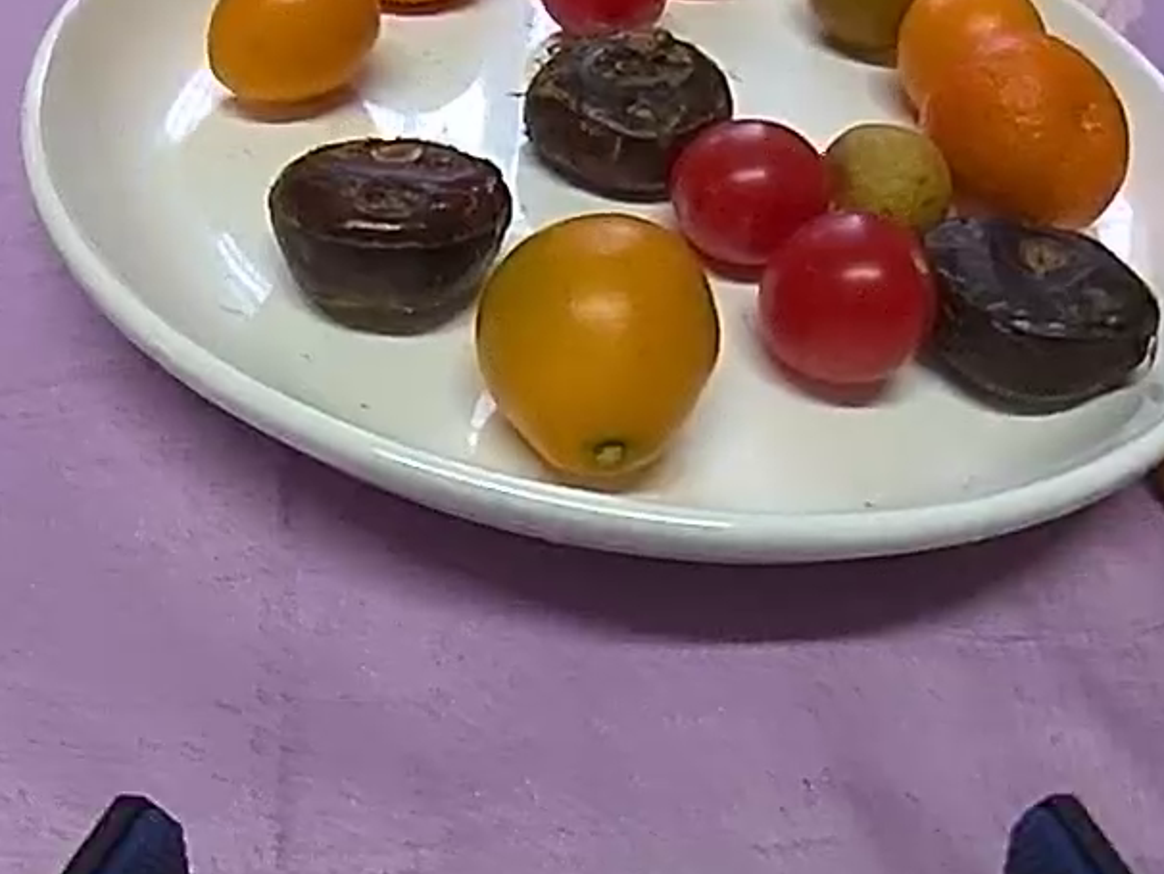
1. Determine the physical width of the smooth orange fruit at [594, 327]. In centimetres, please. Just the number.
3.8
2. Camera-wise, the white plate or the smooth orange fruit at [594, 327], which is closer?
smooth orange fruit
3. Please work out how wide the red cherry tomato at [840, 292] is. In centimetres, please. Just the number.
3.0
